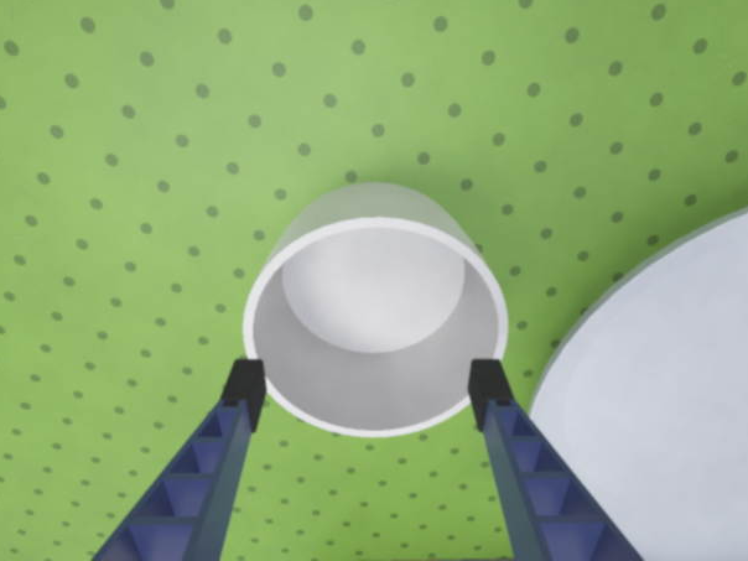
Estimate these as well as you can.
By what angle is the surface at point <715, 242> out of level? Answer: 22°
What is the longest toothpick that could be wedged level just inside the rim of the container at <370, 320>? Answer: 9 centimeters
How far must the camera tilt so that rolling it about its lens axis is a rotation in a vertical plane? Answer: 62°
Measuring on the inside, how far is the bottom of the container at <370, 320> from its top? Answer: 5 centimeters
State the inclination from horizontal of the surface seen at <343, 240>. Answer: 0°
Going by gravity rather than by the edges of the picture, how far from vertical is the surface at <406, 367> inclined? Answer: 5°
